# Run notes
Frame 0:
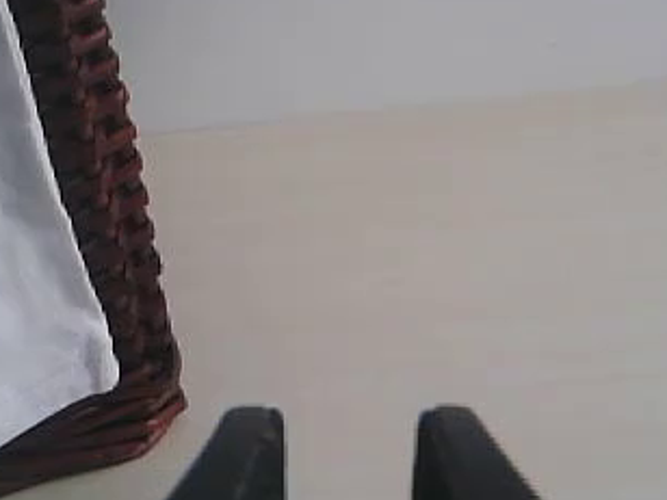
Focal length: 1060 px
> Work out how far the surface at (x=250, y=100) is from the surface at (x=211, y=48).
~4.2 cm
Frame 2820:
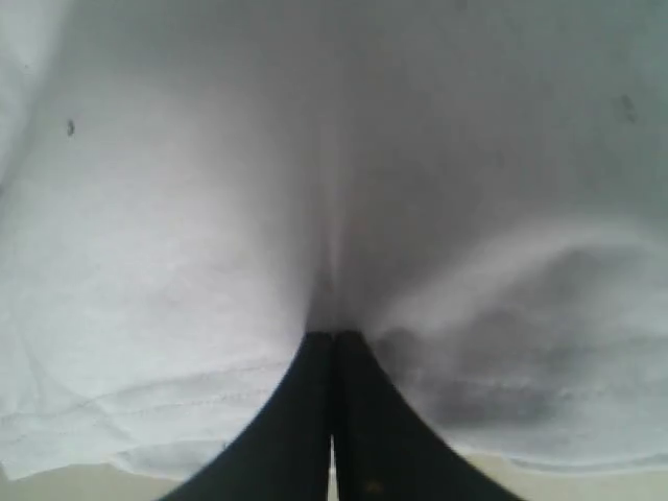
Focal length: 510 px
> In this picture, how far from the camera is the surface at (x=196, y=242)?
~12.0 cm
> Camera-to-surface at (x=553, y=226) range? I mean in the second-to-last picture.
~54.3 cm
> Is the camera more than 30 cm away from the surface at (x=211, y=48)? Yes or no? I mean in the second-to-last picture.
Yes
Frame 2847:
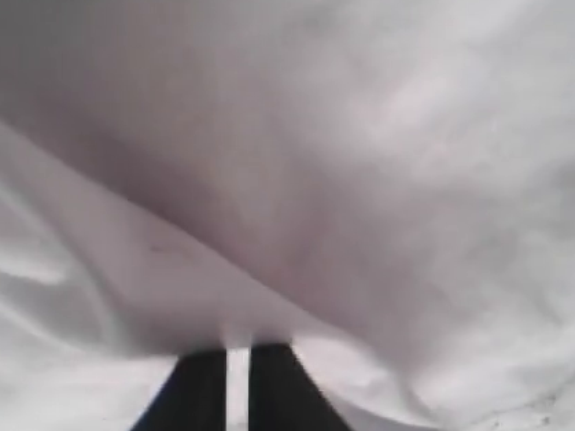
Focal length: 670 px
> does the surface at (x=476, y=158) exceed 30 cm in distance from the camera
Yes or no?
No
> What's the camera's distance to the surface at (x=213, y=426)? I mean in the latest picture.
~10.0 cm
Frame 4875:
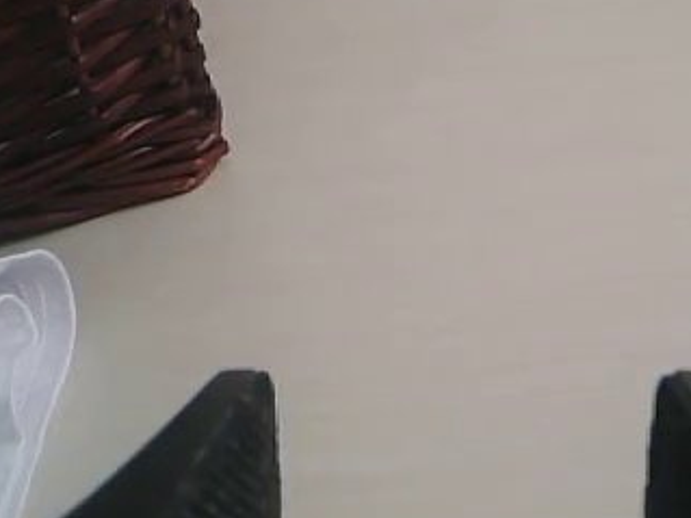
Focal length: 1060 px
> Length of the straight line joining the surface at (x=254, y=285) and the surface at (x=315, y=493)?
~11.0 cm
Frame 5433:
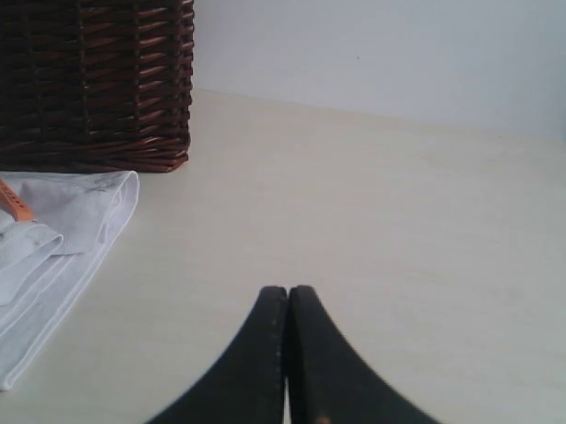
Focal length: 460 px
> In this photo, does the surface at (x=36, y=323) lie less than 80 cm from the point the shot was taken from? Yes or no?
Yes
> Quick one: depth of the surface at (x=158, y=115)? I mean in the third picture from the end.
~11.6 cm
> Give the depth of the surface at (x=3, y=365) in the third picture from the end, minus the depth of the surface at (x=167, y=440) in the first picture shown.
-28.5 cm
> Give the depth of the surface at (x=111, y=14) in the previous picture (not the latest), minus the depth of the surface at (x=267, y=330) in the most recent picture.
35.4 cm
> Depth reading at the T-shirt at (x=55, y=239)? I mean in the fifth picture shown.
~35.2 cm
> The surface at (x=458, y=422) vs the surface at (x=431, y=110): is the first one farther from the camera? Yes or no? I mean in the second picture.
Yes
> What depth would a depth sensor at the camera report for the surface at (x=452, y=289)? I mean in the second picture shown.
~11.3 cm
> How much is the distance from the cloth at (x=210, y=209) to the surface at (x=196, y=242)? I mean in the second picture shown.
~1.0 cm
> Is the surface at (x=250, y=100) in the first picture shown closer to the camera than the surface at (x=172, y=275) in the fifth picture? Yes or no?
No
